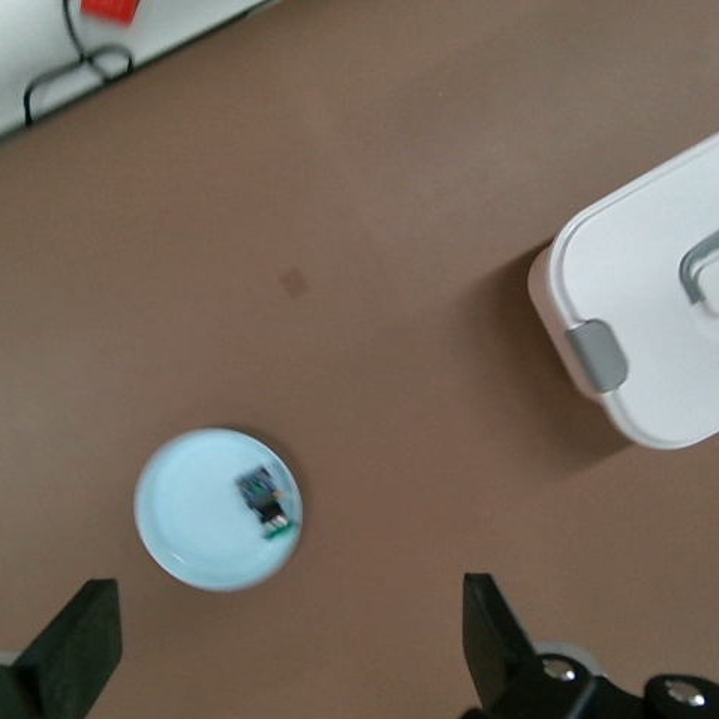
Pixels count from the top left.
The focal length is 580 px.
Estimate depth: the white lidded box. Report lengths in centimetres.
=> 51.0 centimetres
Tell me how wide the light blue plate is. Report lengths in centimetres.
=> 19.3 centimetres
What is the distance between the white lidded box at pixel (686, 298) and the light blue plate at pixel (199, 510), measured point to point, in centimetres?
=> 54.5 centimetres
